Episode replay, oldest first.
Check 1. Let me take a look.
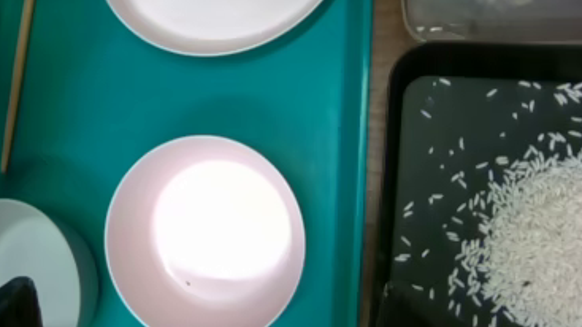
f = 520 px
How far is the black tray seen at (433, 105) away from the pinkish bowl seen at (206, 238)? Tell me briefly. Estimated: 164 mm.
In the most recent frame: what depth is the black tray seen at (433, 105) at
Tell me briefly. Close to 330 mm.
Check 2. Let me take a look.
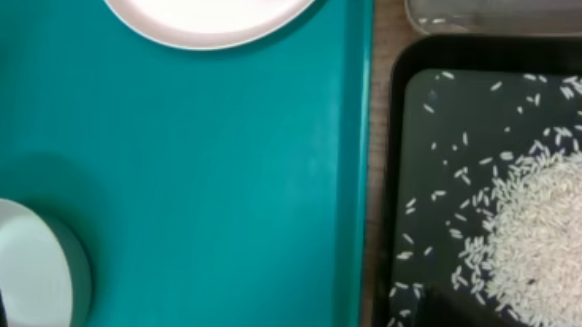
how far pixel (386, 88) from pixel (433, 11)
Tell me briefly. Straight line: 51 mm.
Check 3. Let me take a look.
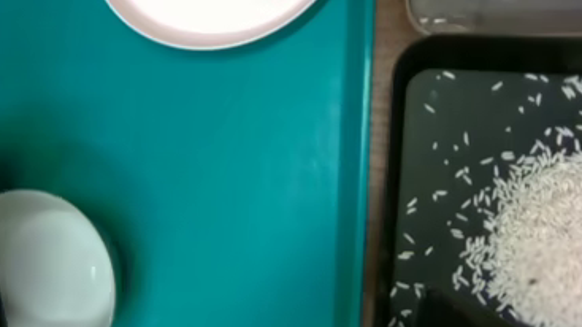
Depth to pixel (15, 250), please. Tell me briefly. The camera is 348 mm from pixel (15, 250).
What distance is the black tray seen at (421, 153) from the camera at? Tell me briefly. I'd estimate 322 mm.
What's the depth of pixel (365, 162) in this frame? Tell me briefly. Pixel (365, 162) sits about 314 mm away.
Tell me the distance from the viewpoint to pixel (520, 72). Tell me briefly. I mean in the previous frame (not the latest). The depth is 316 mm.
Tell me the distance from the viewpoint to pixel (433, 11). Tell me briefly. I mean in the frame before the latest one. It's about 309 mm away.
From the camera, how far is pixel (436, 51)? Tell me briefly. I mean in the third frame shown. Its depth is about 316 mm.
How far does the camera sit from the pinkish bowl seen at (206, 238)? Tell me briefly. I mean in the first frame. 335 mm or so.
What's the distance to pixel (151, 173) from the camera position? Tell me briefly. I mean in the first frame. 319 mm from the camera.
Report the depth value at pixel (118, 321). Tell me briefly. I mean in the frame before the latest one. It's roughly 342 mm from the lens.
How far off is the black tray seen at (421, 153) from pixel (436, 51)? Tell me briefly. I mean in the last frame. Estimated: 61 mm.
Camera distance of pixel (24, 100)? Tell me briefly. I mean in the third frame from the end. About 369 mm.
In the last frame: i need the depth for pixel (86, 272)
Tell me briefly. Its depth is about 340 mm.
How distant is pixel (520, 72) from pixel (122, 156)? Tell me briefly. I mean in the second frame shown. Somewhere around 254 mm.
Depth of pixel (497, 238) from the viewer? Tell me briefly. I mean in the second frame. I'd estimate 314 mm.
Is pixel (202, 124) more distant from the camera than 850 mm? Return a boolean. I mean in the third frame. false
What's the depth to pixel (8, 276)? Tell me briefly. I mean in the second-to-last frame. 349 mm.
